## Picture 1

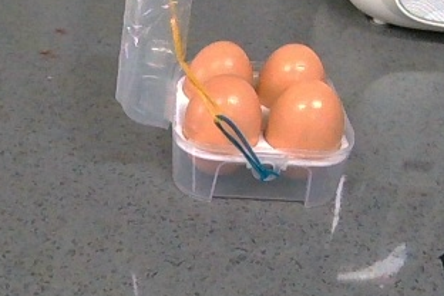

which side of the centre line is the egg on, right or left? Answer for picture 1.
right
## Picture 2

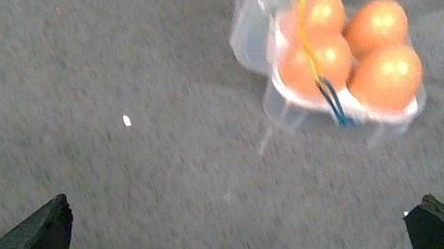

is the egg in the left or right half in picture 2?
right
